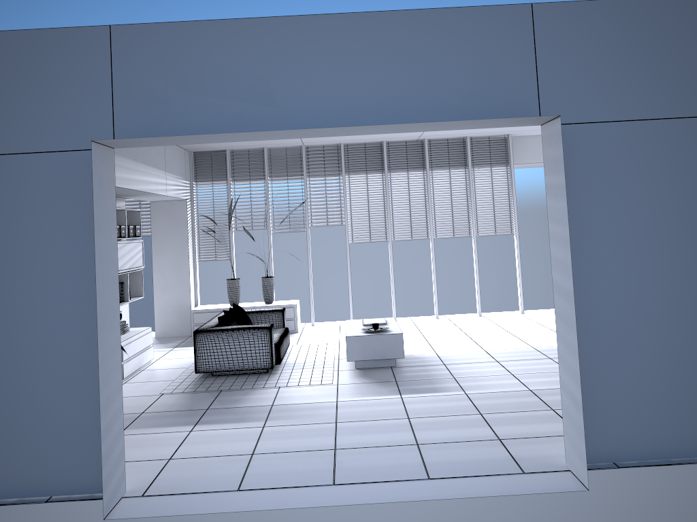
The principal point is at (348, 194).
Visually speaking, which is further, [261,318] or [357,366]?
[261,318]

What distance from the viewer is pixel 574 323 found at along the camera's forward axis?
11.8 feet

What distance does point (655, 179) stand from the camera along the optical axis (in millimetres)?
3984

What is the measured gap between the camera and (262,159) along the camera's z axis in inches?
405

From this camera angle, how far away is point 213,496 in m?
3.72

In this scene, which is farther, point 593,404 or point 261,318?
point 261,318

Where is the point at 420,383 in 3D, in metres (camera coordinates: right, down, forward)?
(0.72, 1.91, 6.05)

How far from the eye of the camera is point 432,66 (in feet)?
13.2

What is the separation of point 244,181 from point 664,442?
8.36 meters

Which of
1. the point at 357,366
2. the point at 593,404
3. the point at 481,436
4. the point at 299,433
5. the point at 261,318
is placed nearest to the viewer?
the point at 593,404

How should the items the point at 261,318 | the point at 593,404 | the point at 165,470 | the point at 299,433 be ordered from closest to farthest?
the point at 593,404, the point at 165,470, the point at 299,433, the point at 261,318

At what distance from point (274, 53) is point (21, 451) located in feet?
10.0

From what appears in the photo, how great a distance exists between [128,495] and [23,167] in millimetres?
2222

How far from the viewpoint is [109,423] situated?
11.9 ft

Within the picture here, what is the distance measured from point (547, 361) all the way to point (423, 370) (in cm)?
140

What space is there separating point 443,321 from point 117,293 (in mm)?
6744

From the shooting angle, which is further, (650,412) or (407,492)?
(650,412)

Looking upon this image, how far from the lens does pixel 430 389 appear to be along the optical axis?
19.1 feet

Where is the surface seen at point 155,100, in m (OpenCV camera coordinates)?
(-1.28, -0.62, 3.99)

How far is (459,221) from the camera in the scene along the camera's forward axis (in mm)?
10275

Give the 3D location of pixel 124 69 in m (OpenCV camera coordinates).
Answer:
(-1.49, -0.83, 4.00)

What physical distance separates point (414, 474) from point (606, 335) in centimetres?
155

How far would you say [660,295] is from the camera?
12.9 feet
